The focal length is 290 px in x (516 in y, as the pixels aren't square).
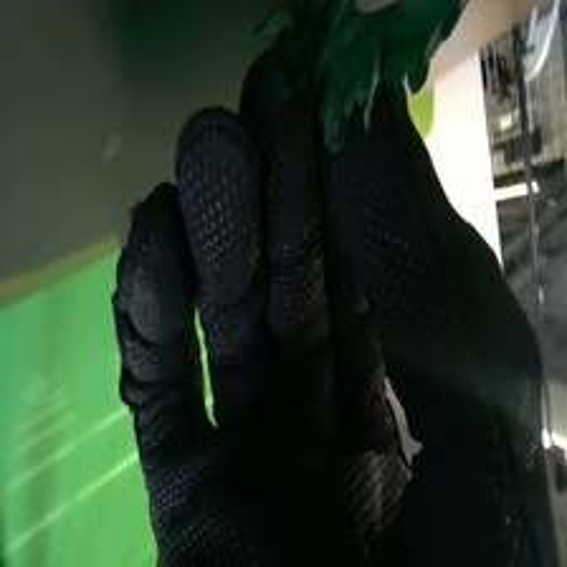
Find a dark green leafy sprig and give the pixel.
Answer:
[378, 56]

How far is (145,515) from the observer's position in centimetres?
110.4

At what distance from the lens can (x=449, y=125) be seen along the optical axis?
7.921ft

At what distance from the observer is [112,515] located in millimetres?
1052
